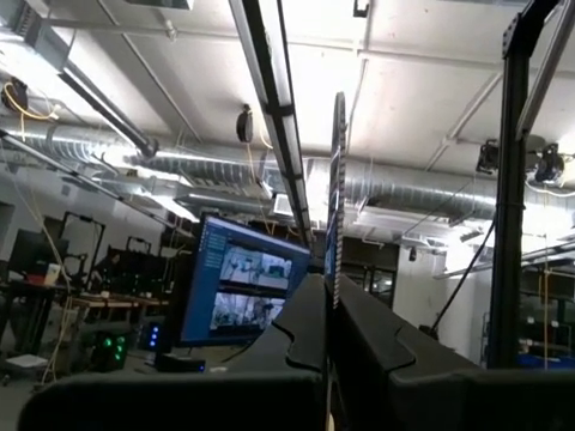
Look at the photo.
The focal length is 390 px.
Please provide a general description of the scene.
The view looks upward across an indoor workspace with a white ceiling, exposed metal ducts, pipes and bright lights. A tilted screen is lit on the left, with desks, cables and other equipment behind it. Dark gripper parts fill the bottom of the view, and a thin upright object with a ridged edge rises from between them.
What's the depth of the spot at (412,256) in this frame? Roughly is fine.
About 512 cm
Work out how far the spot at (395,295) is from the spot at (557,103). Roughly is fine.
About 284 cm
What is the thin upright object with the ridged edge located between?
It is between the two dark fingers of the gripper.
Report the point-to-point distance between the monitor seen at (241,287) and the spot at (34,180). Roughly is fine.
About 511 cm
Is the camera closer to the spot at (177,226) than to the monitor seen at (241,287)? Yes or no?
No
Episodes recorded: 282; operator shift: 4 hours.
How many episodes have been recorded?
282 episodes
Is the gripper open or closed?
The gripper appears to be nearly closed, with a thin upright object between its fingers.
